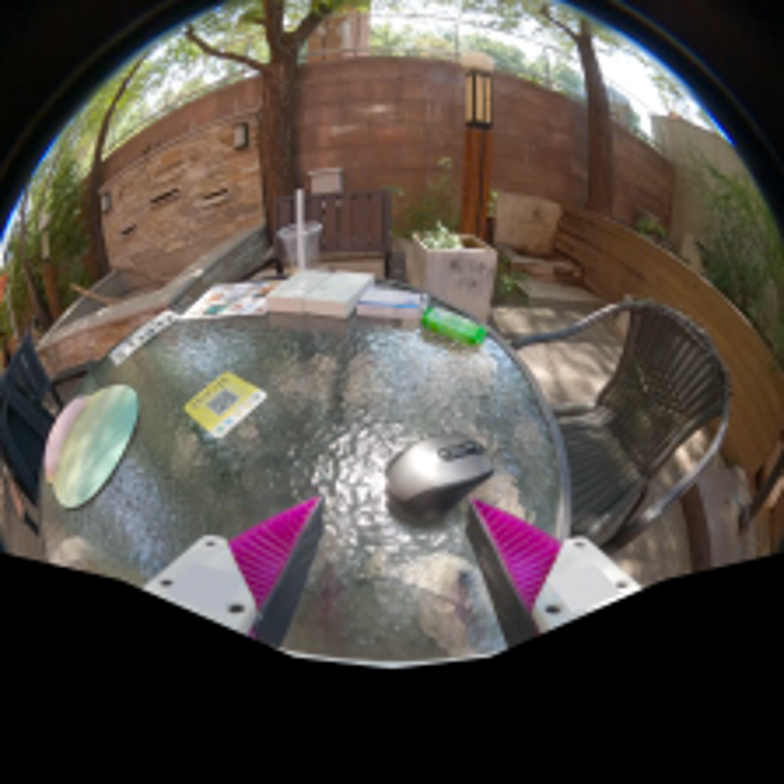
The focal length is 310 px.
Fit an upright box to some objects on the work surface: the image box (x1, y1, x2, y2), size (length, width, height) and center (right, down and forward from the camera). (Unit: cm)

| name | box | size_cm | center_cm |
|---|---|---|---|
| silver computer mouse | [388, 434, 494, 514] | [8.4, 4.9, 3.6] | [3.9, 6.9, 23.7] |

